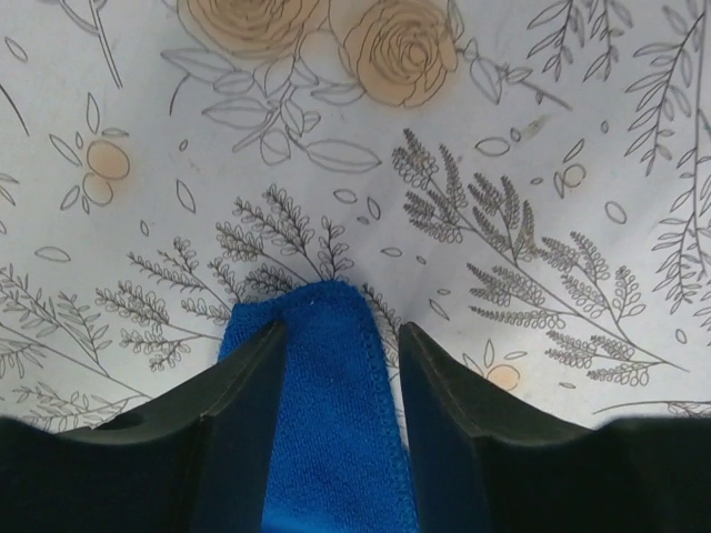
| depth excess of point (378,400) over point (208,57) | 34 millimetres |
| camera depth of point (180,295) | 153 millimetres |
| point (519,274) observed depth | 143 millimetres |
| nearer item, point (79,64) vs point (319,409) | point (79,64) |
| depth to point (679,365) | 150 millimetres |
